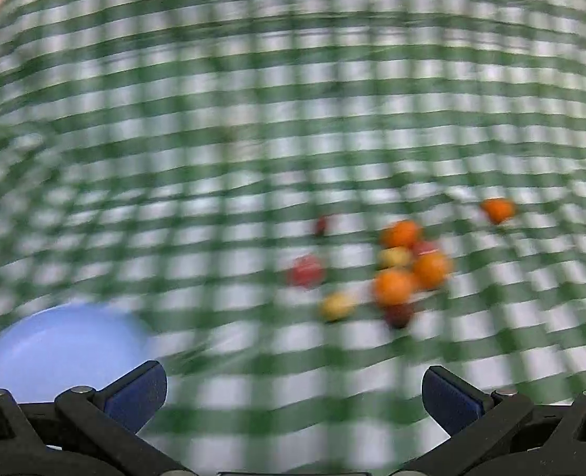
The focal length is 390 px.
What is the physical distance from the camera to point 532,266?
452mm

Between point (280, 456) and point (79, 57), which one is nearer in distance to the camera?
point (280, 456)

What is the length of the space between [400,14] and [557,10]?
0.36 meters

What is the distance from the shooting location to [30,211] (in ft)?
1.70

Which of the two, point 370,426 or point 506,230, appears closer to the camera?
point 370,426

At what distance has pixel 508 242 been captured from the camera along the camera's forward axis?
497 millimetres

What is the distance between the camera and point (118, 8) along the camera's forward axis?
0.53 m

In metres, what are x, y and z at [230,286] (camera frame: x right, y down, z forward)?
(-0.074, 0.057, 0.457)

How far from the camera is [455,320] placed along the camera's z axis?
1.260ft

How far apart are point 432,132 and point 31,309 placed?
25.78 inches

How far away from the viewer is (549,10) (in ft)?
1.82

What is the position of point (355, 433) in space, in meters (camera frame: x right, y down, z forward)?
(0.048, 0.149, 0.272)

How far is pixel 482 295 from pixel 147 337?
0.38 meters

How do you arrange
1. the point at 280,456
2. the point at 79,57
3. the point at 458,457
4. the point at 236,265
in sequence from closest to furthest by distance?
the point at 458,457 → the point at 280,456 → the point at 236,265 → the point at 79,57

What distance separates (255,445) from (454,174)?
511 mm

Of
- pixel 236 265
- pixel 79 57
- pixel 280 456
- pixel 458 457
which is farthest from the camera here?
pixel 79 57

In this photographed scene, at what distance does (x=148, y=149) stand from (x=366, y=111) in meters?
0.36

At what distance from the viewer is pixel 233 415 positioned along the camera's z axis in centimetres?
30.6

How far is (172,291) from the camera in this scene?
45.4 cm

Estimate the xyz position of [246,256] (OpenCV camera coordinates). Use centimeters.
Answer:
(-6.0, 2.4, 50.5)

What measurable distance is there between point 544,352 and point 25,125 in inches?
32.83

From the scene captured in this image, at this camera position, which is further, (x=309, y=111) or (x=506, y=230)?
(x=309, y=111)

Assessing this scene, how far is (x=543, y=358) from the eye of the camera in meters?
0.32
